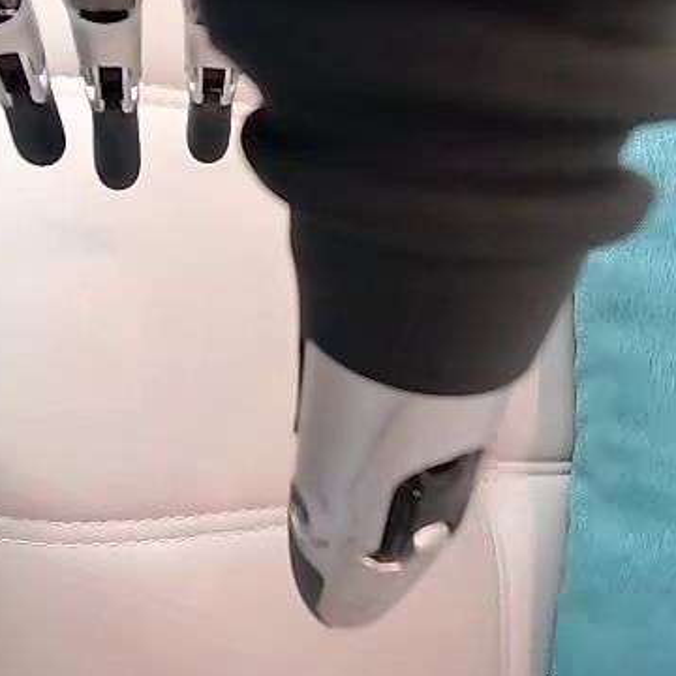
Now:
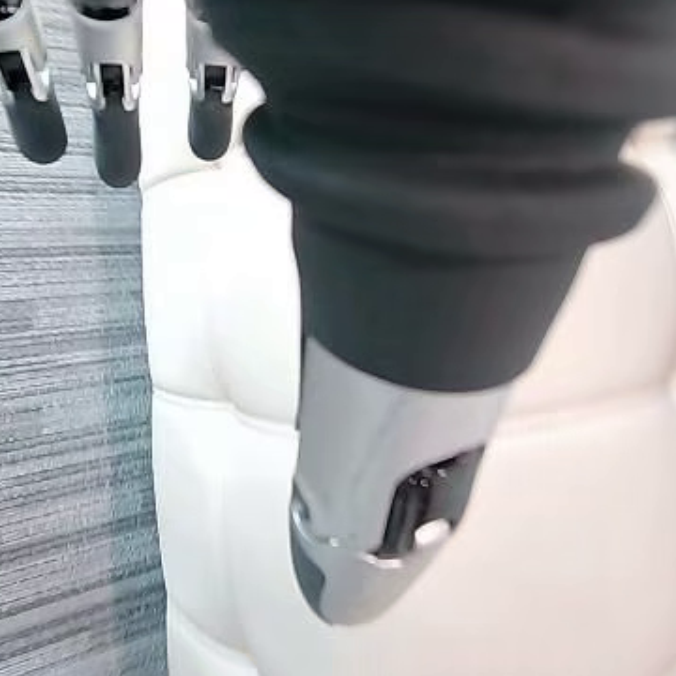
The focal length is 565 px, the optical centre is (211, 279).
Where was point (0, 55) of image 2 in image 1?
on the gripper
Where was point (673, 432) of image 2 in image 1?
[476, 538]
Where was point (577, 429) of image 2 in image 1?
hidden
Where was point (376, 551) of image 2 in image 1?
on the gripper
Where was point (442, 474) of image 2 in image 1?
on the gripper
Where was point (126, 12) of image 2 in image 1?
on the gripper
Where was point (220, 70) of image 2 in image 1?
on the gripper
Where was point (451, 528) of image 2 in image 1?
on the gripper
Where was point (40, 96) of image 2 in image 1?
on the gripper
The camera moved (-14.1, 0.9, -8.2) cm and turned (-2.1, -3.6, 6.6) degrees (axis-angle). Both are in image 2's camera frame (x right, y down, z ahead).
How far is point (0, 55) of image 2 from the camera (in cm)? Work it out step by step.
In image 1: it moves with the camera, so can't triangulate
Depth by eye ≈ 13.6 cm
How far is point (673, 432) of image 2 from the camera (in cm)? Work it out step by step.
In image 1: (476, 538)
Lens distortion: small
Without the rotation = (476, 538) rotated by (2.1, 3.6, -6.6) degrees = (544, 487)
Parallax in x = 544 − 673 = -129 px
Pixels from centre = 544 − 211 = 333 px
Depth = (focal length × move right − pixels from centre × move ahead) / parallax = (565 × (-14.1) − 333 × (-8.2)) / (-129) = (-7966.5 − (-2730.6)) / (-129) = -5235.9 / (-129) = 40.6 cm
